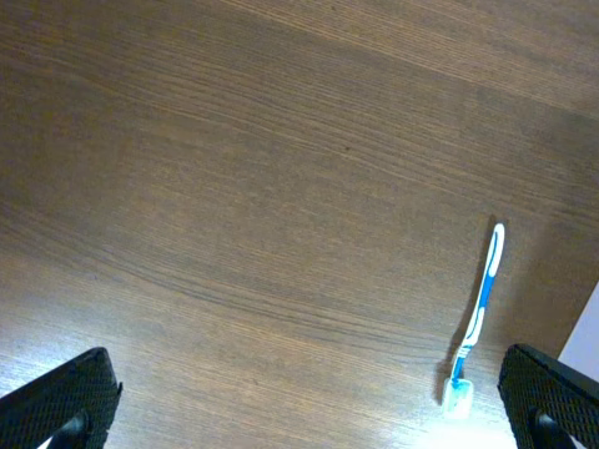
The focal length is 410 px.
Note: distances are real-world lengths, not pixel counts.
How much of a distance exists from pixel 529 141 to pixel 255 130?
25.8cm

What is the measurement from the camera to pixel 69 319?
39.3 centimetres

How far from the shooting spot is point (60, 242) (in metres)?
0.388

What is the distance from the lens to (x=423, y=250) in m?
0.381

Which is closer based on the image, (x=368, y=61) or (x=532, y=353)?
(x=532, y=353)

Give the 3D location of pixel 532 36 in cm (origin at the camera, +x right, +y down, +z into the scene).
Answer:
(21.7, -17.5, 36.8)

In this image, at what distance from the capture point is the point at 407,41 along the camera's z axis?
1.216 ft

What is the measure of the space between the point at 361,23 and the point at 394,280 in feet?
0.793

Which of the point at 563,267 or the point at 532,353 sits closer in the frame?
the point at 532,353

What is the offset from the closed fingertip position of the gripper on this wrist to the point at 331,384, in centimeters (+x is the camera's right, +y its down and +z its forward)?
(2.9, 12.2, 29.6)

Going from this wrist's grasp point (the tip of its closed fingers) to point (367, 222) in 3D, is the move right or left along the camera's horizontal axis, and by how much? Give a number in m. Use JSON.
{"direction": "right", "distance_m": 0.062}

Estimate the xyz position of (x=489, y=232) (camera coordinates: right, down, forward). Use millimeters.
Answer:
(181, 8, 379)

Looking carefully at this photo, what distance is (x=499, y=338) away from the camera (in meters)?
0.384

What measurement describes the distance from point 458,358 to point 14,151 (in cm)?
46.1

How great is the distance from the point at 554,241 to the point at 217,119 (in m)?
0.340

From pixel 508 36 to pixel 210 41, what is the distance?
0.277m

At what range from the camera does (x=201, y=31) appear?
37.5 centimetres

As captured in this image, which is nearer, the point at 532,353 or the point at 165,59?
the point at 532,353

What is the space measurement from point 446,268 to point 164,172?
281mm

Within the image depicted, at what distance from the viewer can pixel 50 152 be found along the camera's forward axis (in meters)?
0.383

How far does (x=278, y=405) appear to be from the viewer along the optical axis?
1.292ft

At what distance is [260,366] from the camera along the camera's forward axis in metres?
0.392

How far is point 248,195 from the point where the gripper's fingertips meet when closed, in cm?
29.7

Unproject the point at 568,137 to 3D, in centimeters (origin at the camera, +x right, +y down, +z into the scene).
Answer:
(25.5, -8.2, 37.2)

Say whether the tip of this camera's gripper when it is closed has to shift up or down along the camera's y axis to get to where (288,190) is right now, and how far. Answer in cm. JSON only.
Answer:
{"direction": "up", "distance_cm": 6.6}
